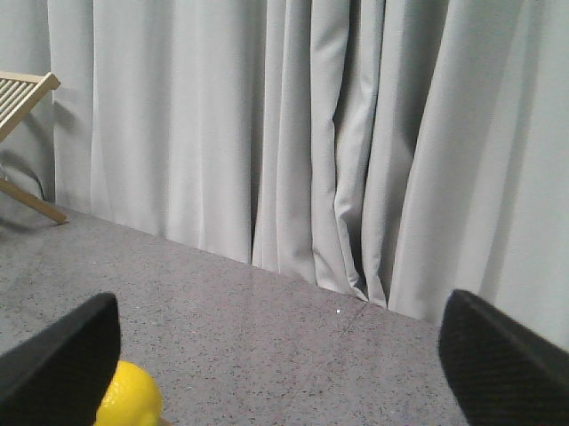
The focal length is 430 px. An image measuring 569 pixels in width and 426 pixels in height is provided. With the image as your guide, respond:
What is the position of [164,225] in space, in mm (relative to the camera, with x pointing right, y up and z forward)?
(-232, -42, 819)

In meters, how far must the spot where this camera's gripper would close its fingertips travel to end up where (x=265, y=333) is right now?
0.438

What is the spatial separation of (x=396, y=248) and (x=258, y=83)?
0.324 metres

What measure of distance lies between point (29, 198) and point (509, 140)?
76.2 cm

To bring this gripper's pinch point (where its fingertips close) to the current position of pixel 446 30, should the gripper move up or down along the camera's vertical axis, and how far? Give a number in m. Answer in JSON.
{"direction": "up", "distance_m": 0.225}

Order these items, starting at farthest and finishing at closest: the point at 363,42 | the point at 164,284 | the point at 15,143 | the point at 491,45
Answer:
the point at 15,143, the point at 164,284, the point at 363,42, the point at 491,45

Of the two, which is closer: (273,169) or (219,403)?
(219,403)

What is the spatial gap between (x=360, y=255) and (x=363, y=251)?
0.048ft

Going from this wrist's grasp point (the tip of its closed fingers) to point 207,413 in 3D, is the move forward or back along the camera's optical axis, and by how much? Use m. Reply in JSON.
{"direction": "forward", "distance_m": 0.290}

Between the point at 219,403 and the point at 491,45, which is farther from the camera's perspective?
the point at 491,45

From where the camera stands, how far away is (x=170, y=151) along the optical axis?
30.92 inches

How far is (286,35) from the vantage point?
57.2 cm

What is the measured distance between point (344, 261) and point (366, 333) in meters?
0.106

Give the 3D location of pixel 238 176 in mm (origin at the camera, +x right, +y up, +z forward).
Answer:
(-78, 44, 689)

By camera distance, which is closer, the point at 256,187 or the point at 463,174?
the point at 463,174

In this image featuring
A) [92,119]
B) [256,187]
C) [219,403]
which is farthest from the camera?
[92,119]

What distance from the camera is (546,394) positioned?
0.077 metres

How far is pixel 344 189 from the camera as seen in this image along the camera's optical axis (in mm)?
578

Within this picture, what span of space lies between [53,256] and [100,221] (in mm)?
166

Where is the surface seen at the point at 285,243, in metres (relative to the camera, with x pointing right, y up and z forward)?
(-0.003, -0.061, 0.663)

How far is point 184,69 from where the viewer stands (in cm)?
72.9

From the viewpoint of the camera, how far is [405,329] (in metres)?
0.565

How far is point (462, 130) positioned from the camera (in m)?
0.521

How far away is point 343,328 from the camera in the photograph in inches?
21.96

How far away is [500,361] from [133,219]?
0.815m

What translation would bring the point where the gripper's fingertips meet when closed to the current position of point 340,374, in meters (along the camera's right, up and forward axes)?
(0.057, -0.153, 0.355)

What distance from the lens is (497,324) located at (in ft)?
0.311
